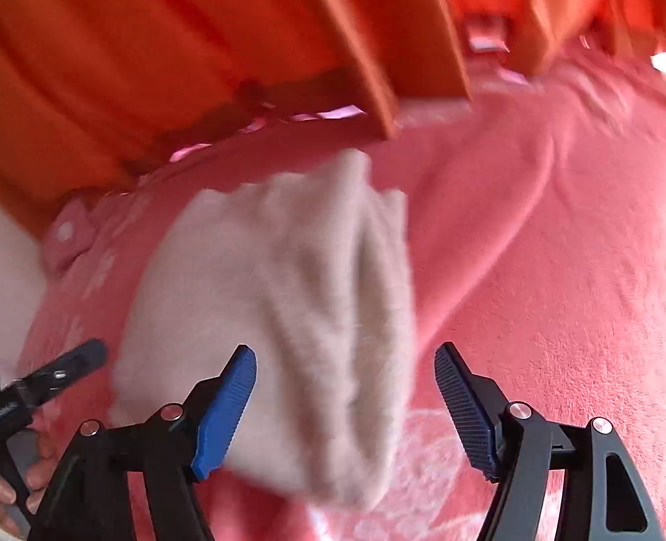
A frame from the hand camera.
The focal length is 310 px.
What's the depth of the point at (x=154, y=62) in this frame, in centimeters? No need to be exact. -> approximately 34 centimeters
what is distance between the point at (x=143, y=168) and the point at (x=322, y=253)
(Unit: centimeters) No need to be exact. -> approximately 59 centimeters
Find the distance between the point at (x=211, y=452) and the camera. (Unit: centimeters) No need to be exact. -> approximately 7 centimeters
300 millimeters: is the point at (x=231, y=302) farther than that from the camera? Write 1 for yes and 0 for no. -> 0
